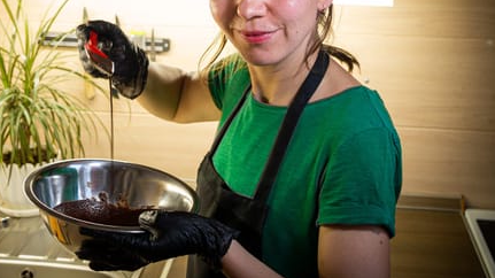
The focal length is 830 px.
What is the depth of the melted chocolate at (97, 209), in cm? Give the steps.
Edge pixels: (55, 206), (138, 224)
True span: about 15.3 cm
Apparent span = sqrt((138 - 55)^2 + (224 - 206)^2) = 85 px
Depth = focal length * true span / apparent span = 830 * 15.3 / 85 = 149.4 cm
